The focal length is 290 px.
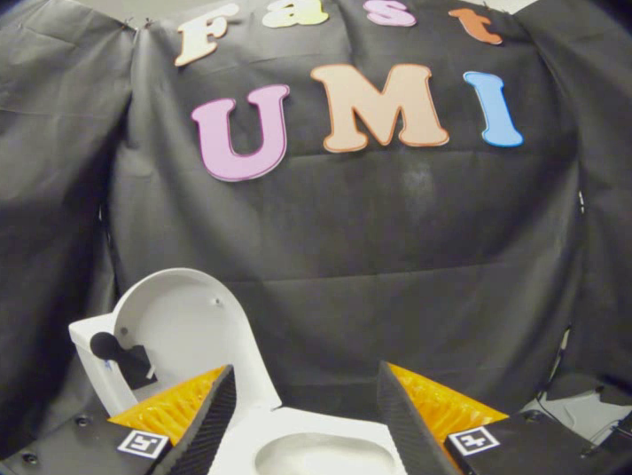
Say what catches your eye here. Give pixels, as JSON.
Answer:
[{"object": "tank", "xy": [93, 363]}]

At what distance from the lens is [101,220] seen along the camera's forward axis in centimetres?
75.3

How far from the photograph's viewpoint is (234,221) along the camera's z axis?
0.788 meters

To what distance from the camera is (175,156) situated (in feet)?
2.642

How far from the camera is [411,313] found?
0.730 metres

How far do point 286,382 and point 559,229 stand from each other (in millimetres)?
1024

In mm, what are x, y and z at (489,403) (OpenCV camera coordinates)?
(575, 604, 669)

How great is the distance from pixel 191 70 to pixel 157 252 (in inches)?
28.42

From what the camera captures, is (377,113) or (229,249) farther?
(229,249)

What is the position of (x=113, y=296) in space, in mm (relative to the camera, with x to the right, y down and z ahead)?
(-628, 194, 723)

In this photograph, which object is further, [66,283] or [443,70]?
[443,70]

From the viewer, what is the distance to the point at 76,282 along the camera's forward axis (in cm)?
60.9

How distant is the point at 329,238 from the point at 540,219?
25.97 inches

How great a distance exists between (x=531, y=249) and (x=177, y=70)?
1.354 metres

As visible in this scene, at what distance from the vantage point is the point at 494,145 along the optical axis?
0.688 meters

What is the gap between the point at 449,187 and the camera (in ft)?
2.333

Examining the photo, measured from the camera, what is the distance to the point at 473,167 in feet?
2.301
